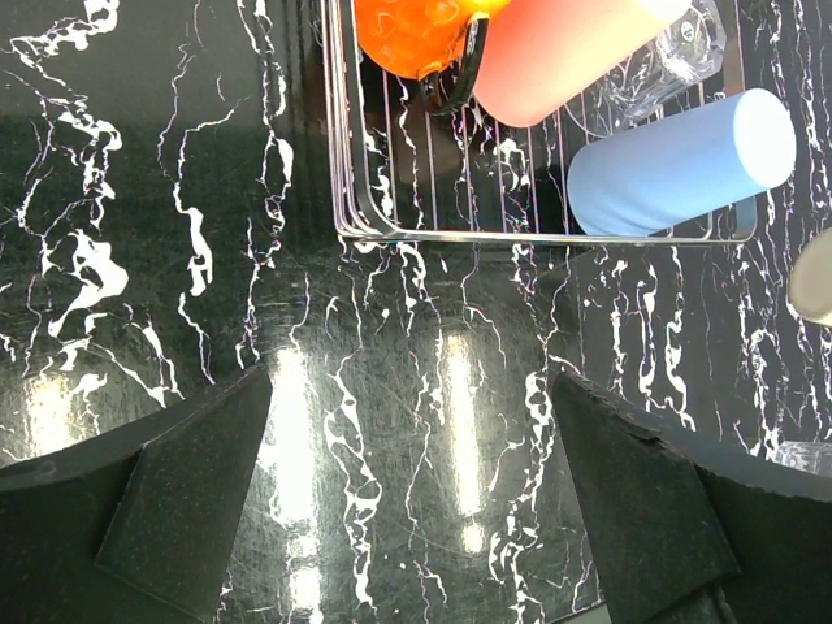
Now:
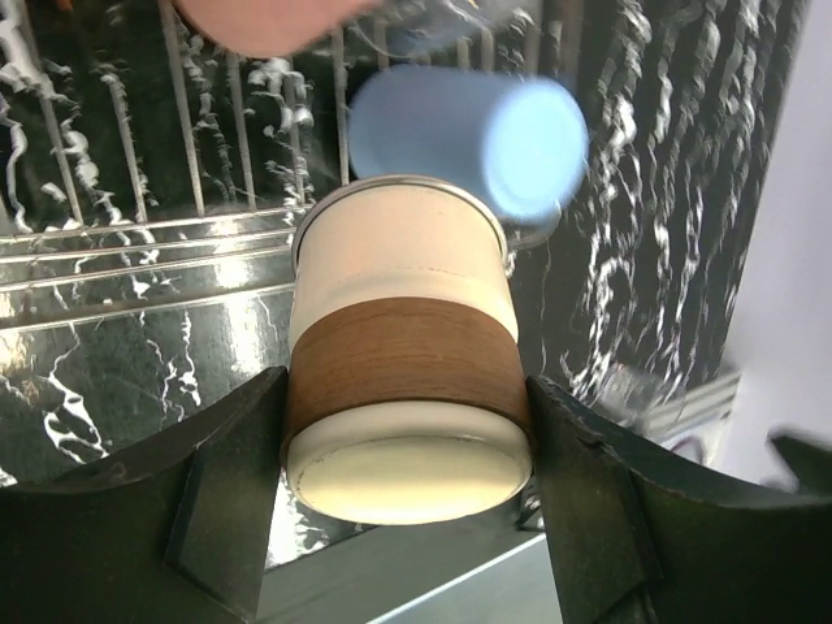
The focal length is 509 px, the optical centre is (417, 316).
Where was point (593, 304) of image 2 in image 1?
[751, 372]
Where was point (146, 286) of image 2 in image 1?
[416, 301]
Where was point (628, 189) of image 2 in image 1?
[758, 266]
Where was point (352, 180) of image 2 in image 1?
[559, 233]
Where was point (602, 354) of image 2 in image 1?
[770, 428]
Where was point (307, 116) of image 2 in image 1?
[528, 182]
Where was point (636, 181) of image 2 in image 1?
[762, 260]
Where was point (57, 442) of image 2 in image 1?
[332, 443]
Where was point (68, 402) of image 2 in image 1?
[346, 402]
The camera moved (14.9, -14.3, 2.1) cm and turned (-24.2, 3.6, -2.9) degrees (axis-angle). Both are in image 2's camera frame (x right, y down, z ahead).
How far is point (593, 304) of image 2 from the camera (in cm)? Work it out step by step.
Same point in image 1: (751, 372)
Lens distortion: small
Corrected for the turn = (751, 372) rotated by (24.2, -3.6, 2.9) degrees = (720, 170)
Parallax in y = 170 − 304 = -134 px
Pixels from centre = 170 − 316 = -146 px
Depth = (focal length × move down − pixels from centre × move ahead) / parallax = (509 × (-14.3) − (-146) × 2.1) / (-134) = (-7278.7 − (-306.6)) / (-134) = -6972.1 / (-134) = 52.0 cm
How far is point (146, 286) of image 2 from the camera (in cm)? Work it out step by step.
Same point in image 1: (416, 301)
Lens distortion: small
Corrected for the turn = (416, 301) rotated by (24.2, -3.6, 2.9) degrees = (388, 68)
Parallax in x = 388 − 146 = 242 px
Pixels from centre = 388 − 417 = -29 px
Depth = (focal length × move right − pixels from centre × move ahead) / parallax = (509 × 14.9 − (-29) × 2.1) / 242 = (7584.1 − (-60.9)) / 242 = 7645 / 242 = 31.6 cm
